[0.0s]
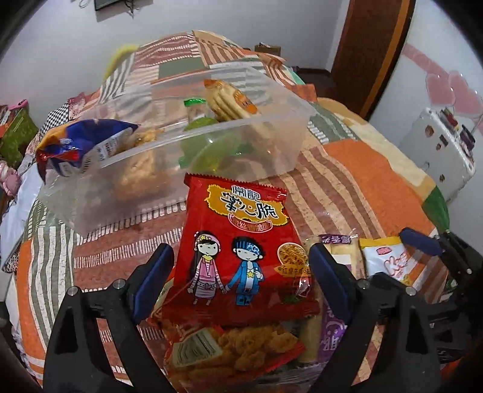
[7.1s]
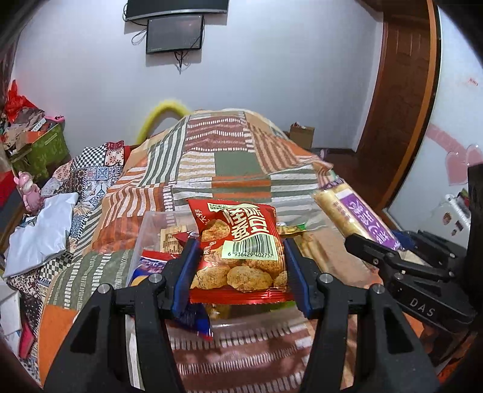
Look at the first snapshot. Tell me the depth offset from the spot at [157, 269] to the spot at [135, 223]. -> ~73 mm
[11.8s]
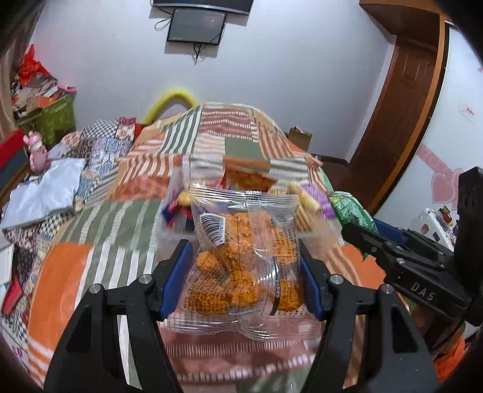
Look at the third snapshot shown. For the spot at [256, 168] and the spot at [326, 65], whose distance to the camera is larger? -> The spot at [326, 65]
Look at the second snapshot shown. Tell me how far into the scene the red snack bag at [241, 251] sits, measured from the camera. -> ~105 mm
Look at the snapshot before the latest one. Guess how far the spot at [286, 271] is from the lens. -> ~101 mm
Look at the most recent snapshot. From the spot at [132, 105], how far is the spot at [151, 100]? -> ~170 mm
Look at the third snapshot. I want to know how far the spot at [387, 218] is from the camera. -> ~1097 mm
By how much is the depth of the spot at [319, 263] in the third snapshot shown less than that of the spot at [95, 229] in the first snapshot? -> 62 mm
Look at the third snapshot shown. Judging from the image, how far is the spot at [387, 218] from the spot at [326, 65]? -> ~1471 mm
